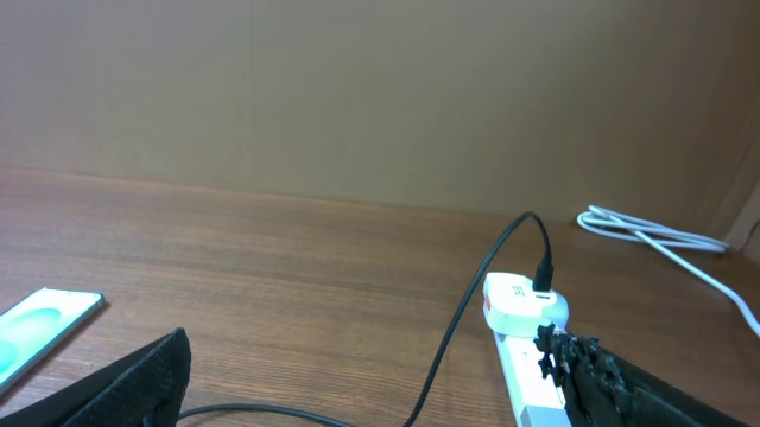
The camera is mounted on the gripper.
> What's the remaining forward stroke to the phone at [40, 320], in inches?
7.4
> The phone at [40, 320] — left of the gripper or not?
Yes.
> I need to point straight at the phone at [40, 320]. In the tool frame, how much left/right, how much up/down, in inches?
left 11.5, then down 6.0
